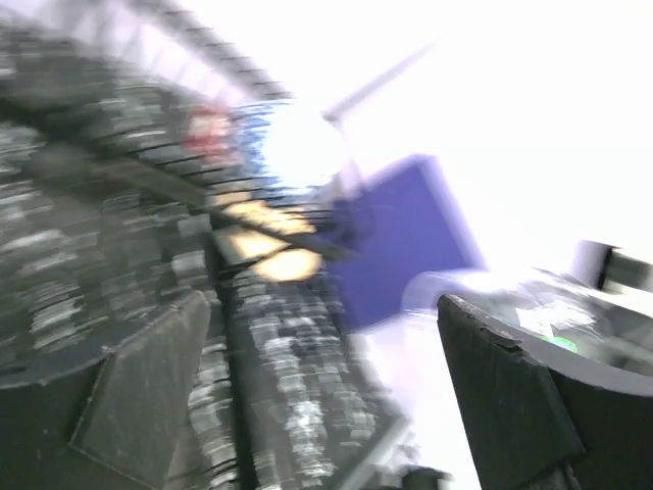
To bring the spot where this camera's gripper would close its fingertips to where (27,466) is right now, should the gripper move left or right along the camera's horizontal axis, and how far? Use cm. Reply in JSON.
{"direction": "left", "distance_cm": 4.6}

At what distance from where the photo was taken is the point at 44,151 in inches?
18.35

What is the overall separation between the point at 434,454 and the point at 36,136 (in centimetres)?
92.1

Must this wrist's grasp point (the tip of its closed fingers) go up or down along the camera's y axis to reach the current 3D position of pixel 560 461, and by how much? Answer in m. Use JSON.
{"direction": "down", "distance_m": 0.020}

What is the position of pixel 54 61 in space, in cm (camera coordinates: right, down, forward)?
(-38.0, -26.0, 54.6)

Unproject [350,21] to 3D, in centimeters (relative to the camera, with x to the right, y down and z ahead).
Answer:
(4.3, -43.2, 75.2)

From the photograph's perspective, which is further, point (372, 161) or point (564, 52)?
point (372, 161)

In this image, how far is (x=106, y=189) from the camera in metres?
0.518

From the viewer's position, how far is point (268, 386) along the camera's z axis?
0.595 meters

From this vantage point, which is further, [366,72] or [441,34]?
[366,72]

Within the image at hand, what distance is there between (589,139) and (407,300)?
453mm

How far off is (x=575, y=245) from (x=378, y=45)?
0.573 m

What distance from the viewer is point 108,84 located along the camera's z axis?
0.612 metres

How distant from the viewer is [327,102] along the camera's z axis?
96.4 cm

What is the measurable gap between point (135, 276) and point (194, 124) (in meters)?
0.364

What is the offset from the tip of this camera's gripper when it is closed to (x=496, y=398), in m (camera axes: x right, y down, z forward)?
(0.044, 0.018, -0.051)

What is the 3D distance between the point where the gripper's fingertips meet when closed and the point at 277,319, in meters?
0.552

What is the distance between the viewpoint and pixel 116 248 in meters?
0.491

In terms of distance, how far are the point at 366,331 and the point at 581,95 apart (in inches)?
25.03

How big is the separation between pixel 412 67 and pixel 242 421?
789mm

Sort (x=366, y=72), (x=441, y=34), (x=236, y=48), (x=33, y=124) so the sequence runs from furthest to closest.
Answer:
(x=366, y=72), (x=441, y=34), (x=236, y=48), (x=33, y=124)

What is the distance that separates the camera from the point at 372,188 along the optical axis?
842 millimetres

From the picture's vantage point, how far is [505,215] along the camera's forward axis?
797 millimetres

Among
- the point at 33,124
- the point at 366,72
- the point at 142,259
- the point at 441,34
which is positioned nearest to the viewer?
the point at 33,124

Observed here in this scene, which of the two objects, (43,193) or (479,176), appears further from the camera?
(479,176)

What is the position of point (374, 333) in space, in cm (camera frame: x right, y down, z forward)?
(10.8, 19.4, 91.5)

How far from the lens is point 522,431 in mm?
85
